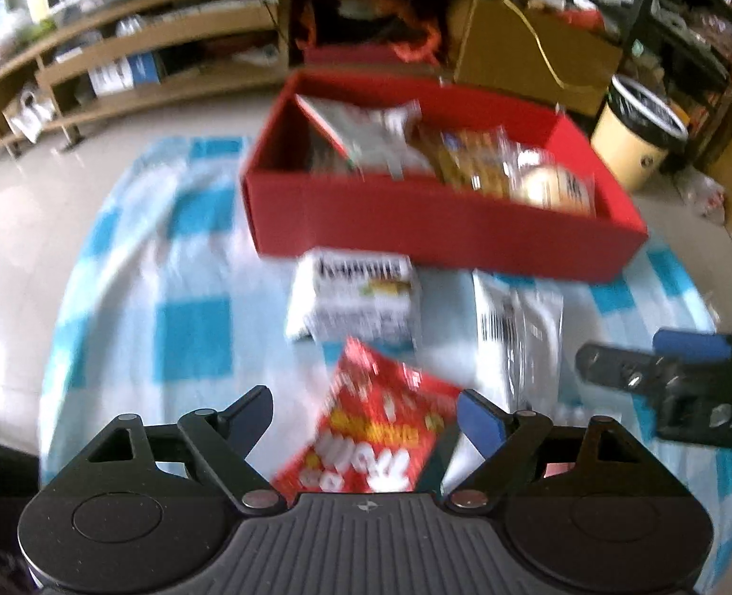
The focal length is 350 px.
distance camera pixel (300, 158)

Approx. 27.0 cm.

Distance of pixel (107, 107) from the lens?

Approx. 64.6 cm.

Looking at this photo, what's the depth of pixel (410, 296)?

Approx. 21.4 cm.

How far does the camera sit from pixel (227, 38)?

Approx. 70.6 cm.

Depth of pixel (365, 60) from the viewer?

Approx. 69.1 cm.

Please tell me the depth of pixel (562, 338) as seen from the camera.

Approx. 22.8 cm.

From the viewpoint of this shot, is pixel (436, 297) under 41 cm away? (yes/no)

Yes.

